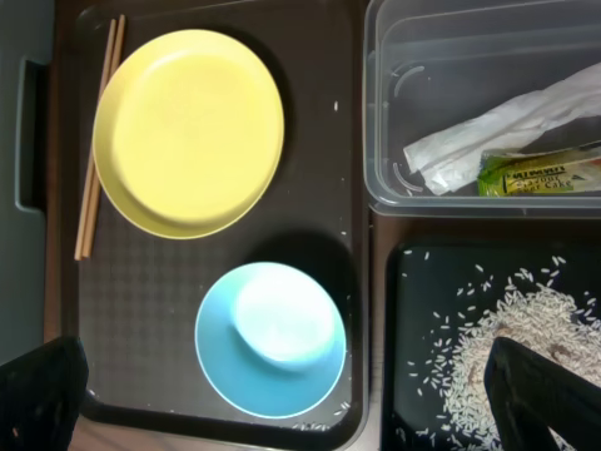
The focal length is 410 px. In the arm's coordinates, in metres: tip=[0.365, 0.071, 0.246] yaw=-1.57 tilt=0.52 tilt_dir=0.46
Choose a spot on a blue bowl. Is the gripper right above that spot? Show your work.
Blue bowl: pixel (274, 392)
Going straight down, the gripper lands at: (356, 277)
Offset right in the picture ≈ -0.064 m
Offset up in the picture ≈ -0.095 m
Picture right, in the arm's axes = (cos(yaw), sin(yaw)) = (cos(-1.57), sin(-1.57)) = (0.001, -1.000)
Picture up, in the arm's axes = (-sin(yaw), cos(yaw)) = (1.000, 0.001)
Move = offset right * picture right + offset up * picture up = -0.064 * (0.001, -1.000) + (-0.095) * (1.000, 0.001) = (-0.095, 0.064) m
Target = tip + move = (0.365, 0.071) + (-0.095, 0.064) = (0.270, 0.135) m
Length of the move = sqrt((-0.095)^2 + 0.064^2) = 0.115 m
Lined up (within 0.02 m)? 0.115 >= 0.02, so no
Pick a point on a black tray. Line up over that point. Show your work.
Black tray: pixel (149, 274)
Going straight down, the gripper lands at: (356, 277)
Offset right in the picture ≈ -0.196 m
Offset up in the picture ≈ -0.004 m
Picture right, in the arm's axes = (cos(yaw), sin(yaw)) = (cos(-1.57), sin(-1.57)) = (0.001, -1.000)
Picture up, in the arm's axes = (-sin(yaw), cos(yaw)) = (1.000, 0.001)
Move = offset right * picture right + offset up * picture up = -0.196 * (0.001, -1.000) + (-0.004) * (1.000, 0.001) = (-0.004, 0.196) m
Target = tip + move = (0.365, 0.071) + (-0.004, 0.196) = (0.361, 0.267) m
Length of the move = sqrt((-0.004)^2 + 0.196^2) = 0.196 m
Lined up to begin with (within 0.02 m)? 0.196 >= 0.02, so no
